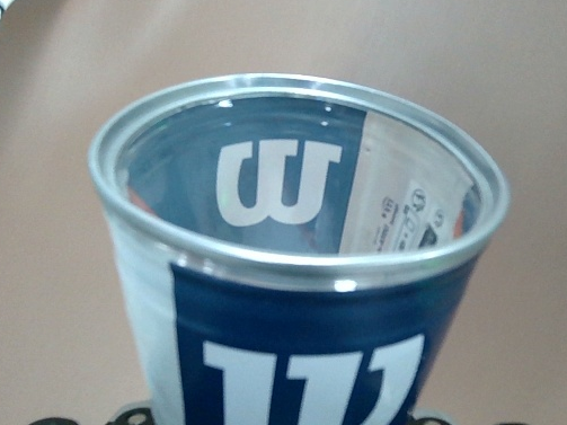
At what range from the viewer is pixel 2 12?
382mm

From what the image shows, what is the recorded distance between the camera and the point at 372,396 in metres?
0.08

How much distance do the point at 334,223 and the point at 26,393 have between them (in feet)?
1.10

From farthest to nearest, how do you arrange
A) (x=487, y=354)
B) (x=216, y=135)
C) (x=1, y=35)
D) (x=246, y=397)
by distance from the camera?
(x=1, y=35), (x=487, y=354), (x=216, y=135), (x=246, y=397)

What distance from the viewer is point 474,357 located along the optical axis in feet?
1.09

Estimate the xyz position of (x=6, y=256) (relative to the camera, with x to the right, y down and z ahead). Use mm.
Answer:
(-223, 36, 363)

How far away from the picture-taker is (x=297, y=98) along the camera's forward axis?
0.402 ft

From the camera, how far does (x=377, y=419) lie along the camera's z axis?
0.261ft

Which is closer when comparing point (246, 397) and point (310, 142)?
point (246, 397)

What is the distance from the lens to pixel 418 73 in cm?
36.2

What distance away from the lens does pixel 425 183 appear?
117mm

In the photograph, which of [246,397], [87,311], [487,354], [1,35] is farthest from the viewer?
[1,35]

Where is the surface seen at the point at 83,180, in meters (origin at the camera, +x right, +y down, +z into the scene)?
(-0.162, -0.025, 0.367)

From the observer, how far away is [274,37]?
37.2cm

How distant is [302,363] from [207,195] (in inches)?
2.71

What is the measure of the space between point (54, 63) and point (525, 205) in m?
0.41

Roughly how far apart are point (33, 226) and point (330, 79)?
27.1cm

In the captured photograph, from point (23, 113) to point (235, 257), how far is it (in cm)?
38.8

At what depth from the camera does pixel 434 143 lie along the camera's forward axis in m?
0.11

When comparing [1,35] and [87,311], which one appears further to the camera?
[1,35]

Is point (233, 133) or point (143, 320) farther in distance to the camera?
point (233, 133)

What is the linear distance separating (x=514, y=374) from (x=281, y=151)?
0.31 metres

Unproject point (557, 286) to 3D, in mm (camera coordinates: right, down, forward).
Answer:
(221, 60, 335)
